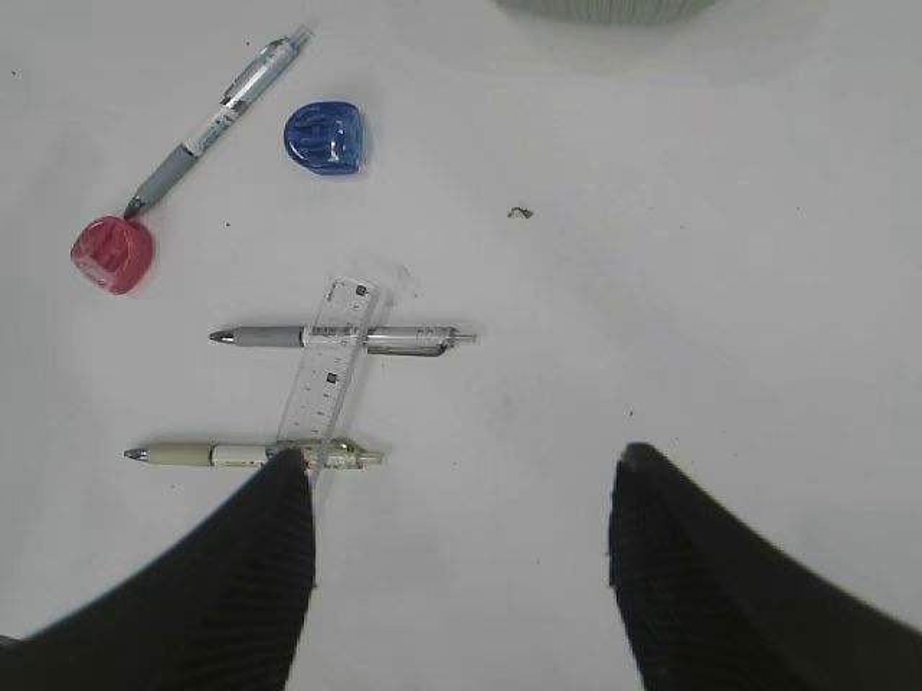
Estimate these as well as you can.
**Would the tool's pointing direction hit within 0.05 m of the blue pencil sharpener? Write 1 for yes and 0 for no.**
0

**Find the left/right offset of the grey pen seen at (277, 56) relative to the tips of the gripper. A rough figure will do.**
0.09 m to the left

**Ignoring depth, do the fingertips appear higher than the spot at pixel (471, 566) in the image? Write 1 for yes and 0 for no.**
1

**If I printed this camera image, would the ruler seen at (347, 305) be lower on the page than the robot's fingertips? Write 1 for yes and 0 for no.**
0

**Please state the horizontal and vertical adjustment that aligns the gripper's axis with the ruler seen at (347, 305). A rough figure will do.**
0.05 m to the left / 0.08 m down

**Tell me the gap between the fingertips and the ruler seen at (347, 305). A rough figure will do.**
0.27 m

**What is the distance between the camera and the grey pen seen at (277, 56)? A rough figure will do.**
0.39 m

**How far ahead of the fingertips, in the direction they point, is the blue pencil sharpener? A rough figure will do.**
0.29 m

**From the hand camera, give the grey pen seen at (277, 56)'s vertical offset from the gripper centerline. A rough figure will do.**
0.04 m up

